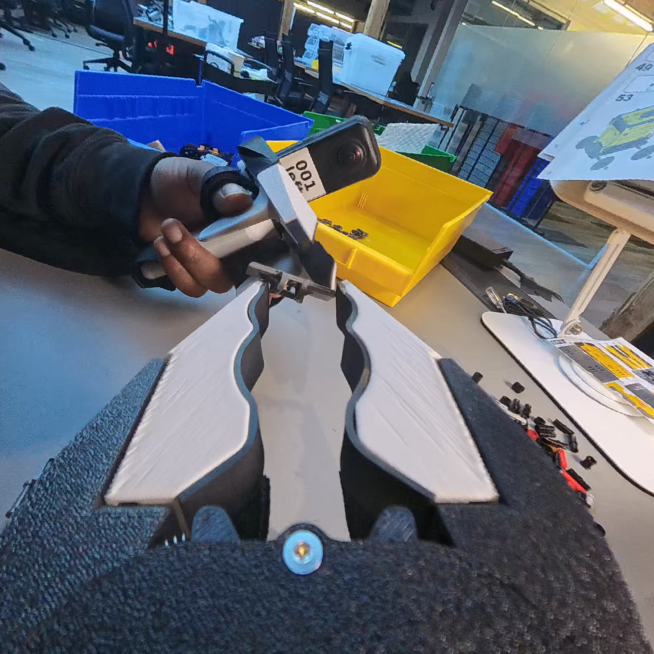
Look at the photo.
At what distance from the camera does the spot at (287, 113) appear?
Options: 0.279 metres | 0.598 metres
0.598 metres
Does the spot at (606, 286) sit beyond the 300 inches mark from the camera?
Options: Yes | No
No
